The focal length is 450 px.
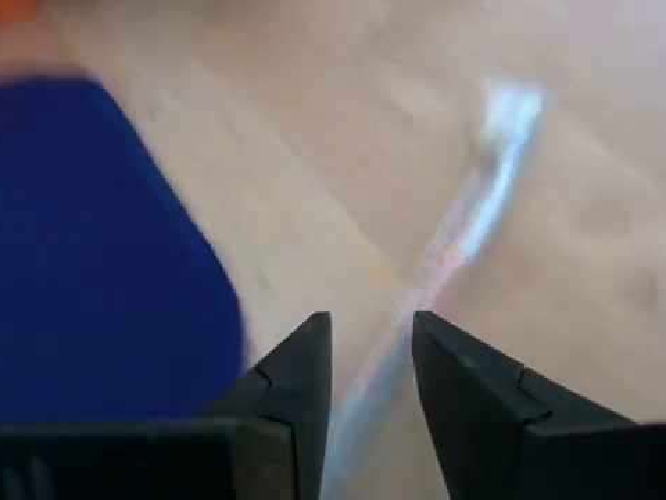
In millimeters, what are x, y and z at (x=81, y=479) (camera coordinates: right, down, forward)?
(-20, 18, 35)

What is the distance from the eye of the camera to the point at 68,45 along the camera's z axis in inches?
7.97

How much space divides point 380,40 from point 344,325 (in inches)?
5.32

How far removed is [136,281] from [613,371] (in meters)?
0.136

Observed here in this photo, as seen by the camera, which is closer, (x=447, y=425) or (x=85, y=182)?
(x=447, y=425)

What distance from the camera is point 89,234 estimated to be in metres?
0.144

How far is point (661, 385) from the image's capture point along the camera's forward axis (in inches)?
4.56

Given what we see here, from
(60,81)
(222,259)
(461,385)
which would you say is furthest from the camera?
(60,81)

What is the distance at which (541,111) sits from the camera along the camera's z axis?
17.1cm

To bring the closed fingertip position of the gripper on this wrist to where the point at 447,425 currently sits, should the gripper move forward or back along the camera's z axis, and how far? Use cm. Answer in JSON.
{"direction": "back", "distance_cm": 2.7}

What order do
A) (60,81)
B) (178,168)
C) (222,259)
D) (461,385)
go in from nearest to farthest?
(461,385) < (222,259) < (178,168) < (60,81)

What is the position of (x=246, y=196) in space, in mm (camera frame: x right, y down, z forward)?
(-30, -18, 153)

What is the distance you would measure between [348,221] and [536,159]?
2.80 inches

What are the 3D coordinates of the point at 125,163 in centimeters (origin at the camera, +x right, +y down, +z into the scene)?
(-7.5, -3.1, 16.1)

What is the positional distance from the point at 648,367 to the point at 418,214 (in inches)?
2.98

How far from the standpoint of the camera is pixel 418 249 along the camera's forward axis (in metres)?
0.140

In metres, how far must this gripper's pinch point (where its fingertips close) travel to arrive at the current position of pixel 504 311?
0.044

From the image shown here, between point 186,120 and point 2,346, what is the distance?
3.91 inches

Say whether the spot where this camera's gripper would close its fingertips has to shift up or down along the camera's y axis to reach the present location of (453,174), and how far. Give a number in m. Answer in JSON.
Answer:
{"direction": "up", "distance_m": 0.045}

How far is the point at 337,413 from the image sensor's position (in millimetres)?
114

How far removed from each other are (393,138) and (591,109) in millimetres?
78

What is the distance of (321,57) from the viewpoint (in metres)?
0.192

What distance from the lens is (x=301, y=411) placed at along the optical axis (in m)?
0.061

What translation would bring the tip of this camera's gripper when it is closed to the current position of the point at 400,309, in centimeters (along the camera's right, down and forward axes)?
(1.0, -0.2, 2.0)

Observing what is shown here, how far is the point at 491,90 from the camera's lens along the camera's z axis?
0.584 ft

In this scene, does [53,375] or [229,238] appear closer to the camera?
[53,375]
